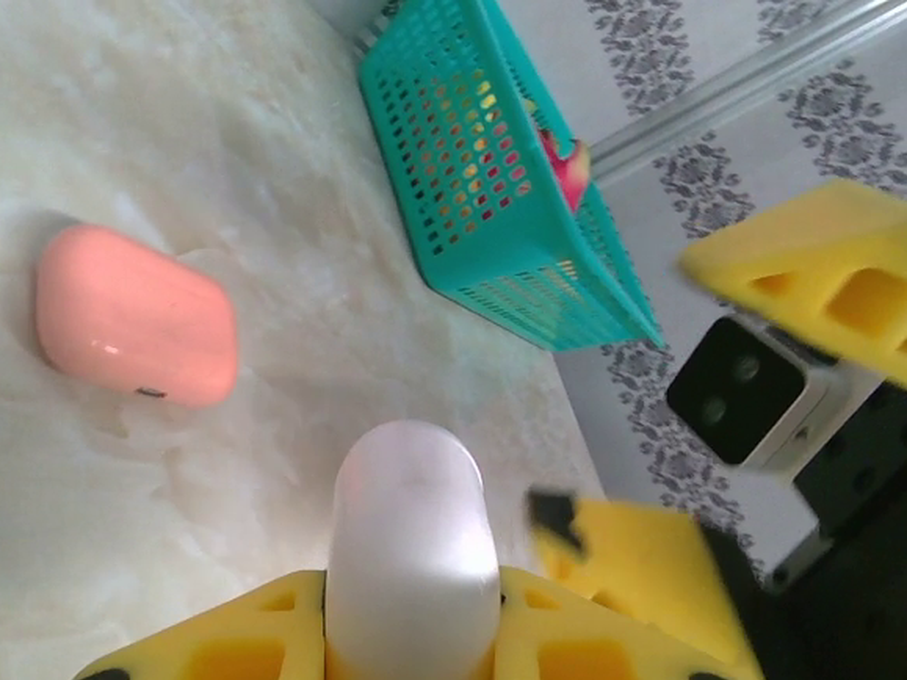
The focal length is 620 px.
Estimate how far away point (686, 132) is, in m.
0.680
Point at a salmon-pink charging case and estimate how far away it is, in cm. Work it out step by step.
Position in the image: (132, 321)
Endpoints: (37, 285), (236, 351)
Span in pixels = √((236 - 37)² + (351 - 285)²) = 210 px
True span ≈ 5.6 cm
Depth = focal length · true span / span in pixels = 620 · 5.6 / 210 = 16.5 cm
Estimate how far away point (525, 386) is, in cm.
52.1
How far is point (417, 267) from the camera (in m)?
0.410
